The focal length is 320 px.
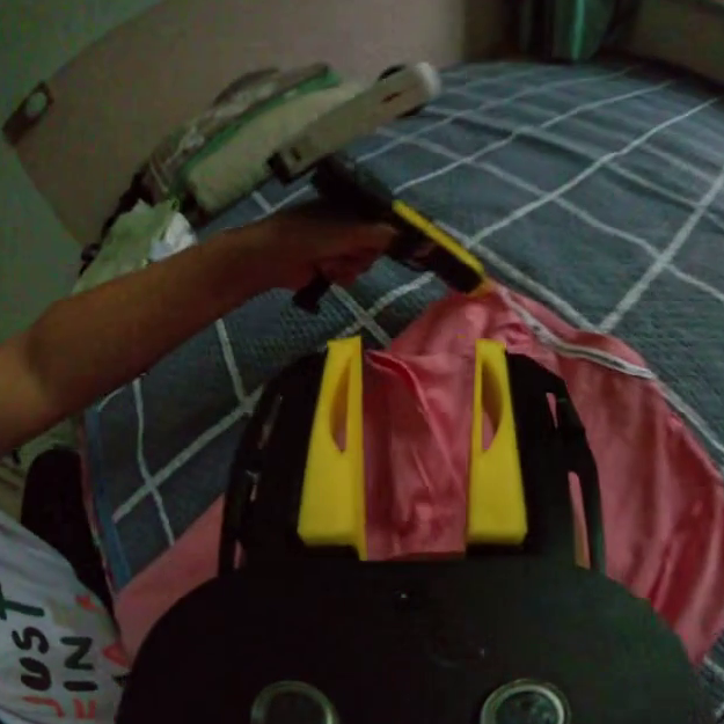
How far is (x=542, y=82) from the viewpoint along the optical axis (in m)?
0.66

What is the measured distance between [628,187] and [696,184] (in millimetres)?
167

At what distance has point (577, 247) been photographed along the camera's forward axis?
32.9 cm

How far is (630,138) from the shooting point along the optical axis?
414mm

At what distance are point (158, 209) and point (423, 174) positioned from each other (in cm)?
57.9

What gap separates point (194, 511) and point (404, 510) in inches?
9.49

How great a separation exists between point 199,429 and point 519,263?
43.3 centimetres

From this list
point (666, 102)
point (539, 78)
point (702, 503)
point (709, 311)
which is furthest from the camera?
point (539, 78)

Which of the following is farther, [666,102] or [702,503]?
[666,102]

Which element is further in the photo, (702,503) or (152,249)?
(152,249)

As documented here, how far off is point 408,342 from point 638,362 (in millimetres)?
230

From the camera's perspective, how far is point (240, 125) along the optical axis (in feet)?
2.10

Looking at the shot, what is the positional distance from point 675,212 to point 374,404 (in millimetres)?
523

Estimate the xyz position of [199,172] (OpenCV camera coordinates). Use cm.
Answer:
(-38.9, -41.7, 63.0)

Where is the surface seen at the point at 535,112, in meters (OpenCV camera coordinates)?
(0.382, -0.592, 0.550)

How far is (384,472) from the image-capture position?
267 mm

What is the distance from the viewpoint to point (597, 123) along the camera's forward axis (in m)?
0.47

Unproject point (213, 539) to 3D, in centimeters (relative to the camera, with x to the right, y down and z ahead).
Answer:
(-16.0, 18.0, 29.7)

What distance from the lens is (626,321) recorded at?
266 millimetres

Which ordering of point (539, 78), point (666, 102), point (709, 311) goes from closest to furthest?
point (709, 311)
point (666, 102)
point (539, 78)

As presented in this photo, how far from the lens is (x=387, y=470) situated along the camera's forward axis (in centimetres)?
26.6

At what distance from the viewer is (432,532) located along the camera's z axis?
9.26 inches
